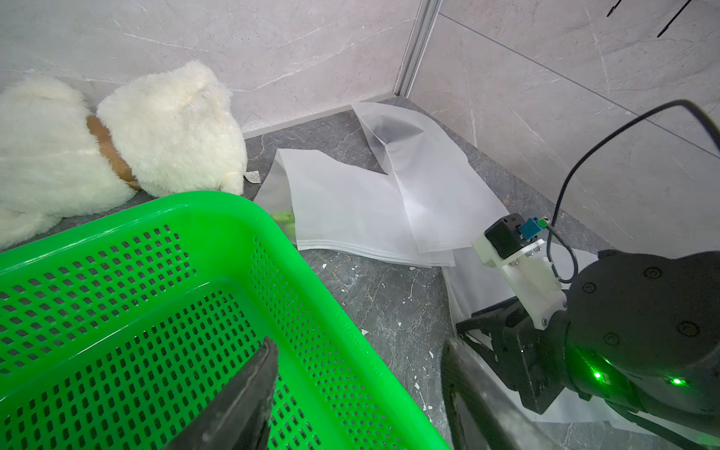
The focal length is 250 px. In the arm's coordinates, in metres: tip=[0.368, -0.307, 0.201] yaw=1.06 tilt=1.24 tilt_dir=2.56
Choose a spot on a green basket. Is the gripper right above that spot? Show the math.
Green basket: pixel (143, 302)
Where the gripper would land: (316, 422)
Gap right in the image ~ -0.173 m
Gap up in the image ~ 0.080 m
Image right, in the arm's axes = (cos(yaw), sin(yaw)) = (cos(1.06), sin(1.06)) = (0.489, 0.872)
Image up, in the arm's axes = (-sin(yaw), cos(yaw)) = (-0.872, 0.489)
Move = gap right * image right + gap up * image up = -0.173 * (0.489, 0.872) + 0.080 * (-0.872, 0.489) = (-0.154, -0.112) m
Goal = tip + move = (0.368, -0.307) + (-0.154, -0.112) = (0.214, -0.419) m
Length of the move = sqrt((-0.154)**2 + (-0.112)**2) = 0.190 m
Lined up (within 0.02 m)? 0.190 >= 0.02, so no
